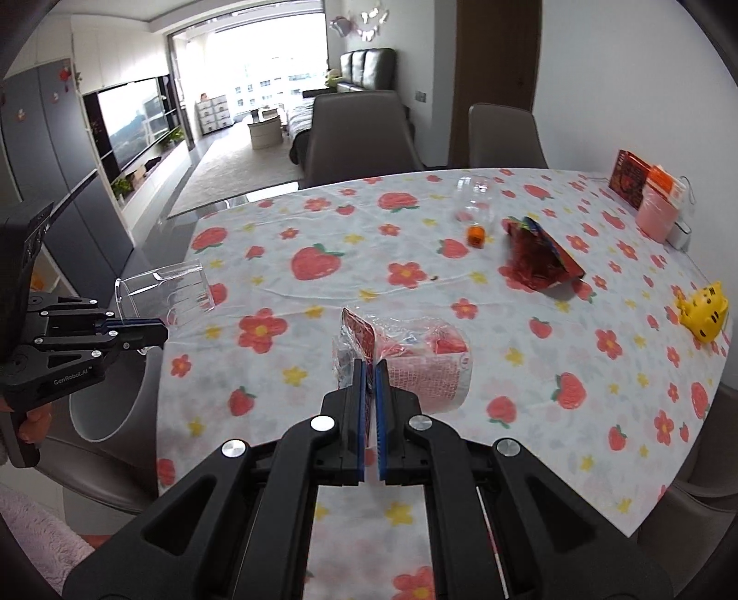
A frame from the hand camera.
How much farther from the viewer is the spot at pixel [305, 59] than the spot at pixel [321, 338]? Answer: Roughly 318.8 centimeters.
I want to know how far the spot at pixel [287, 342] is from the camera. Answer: Roughly 32.5 centimeters.
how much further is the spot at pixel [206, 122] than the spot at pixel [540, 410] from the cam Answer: Roughly 384.7 centimeters.
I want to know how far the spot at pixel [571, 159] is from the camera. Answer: Roughly 88.7 centimeters.
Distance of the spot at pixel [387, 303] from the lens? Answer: Roughly 36.1 centimeters.
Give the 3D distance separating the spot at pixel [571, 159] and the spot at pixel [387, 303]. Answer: Roughly 117.3 centimeters.
